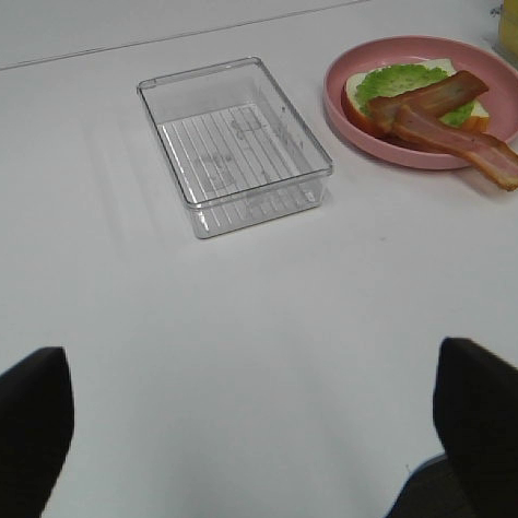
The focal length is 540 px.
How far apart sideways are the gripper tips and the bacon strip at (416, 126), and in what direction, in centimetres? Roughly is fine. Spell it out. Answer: sixteen centimetres to the right
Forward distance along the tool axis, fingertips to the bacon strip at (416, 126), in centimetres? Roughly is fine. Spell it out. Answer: forty-one centimetres
